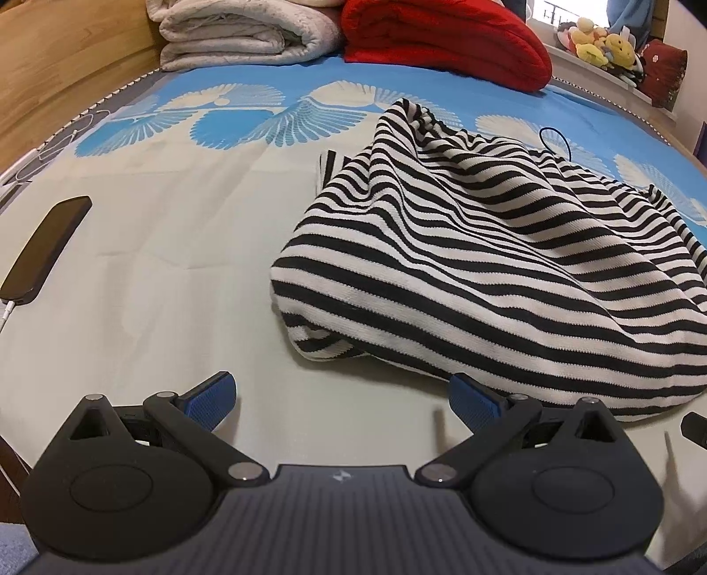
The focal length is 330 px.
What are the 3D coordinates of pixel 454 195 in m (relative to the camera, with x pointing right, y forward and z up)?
(0.090, 0.251, 0.082)

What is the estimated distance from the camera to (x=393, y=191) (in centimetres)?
20.8

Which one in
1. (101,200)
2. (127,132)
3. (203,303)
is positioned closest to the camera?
(203,303)

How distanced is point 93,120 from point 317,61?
0.588 m

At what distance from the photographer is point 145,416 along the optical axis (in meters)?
0.081

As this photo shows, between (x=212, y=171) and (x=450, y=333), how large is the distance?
0.310 m

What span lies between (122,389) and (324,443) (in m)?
0.138

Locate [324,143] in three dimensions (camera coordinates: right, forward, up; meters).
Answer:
(-0.024, 0.376, 0.188)

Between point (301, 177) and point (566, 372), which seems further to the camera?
point (301, 177)

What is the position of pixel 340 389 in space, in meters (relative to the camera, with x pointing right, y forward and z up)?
(-0.002, 0.187, -0.055)

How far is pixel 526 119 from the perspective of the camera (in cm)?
52.4

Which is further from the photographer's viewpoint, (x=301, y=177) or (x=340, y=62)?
(x=340, y=62)

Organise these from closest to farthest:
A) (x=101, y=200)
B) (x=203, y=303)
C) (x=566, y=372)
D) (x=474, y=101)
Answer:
(x=566, y=372)
(x=203, y=303)
(x=101, y=200)
(x=474, y=101)

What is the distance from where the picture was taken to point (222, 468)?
0.060 m

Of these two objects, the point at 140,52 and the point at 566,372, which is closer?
the point at 566,372

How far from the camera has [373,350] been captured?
17.1 centimetres

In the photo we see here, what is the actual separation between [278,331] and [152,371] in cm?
9.1

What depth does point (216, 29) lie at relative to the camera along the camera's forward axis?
0.644 meters

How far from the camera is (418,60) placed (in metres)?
0.680

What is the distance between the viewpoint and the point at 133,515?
4.0 cm

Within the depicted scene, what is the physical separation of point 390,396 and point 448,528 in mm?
143

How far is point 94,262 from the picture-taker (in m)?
0.247

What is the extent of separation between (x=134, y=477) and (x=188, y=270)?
21.5cm
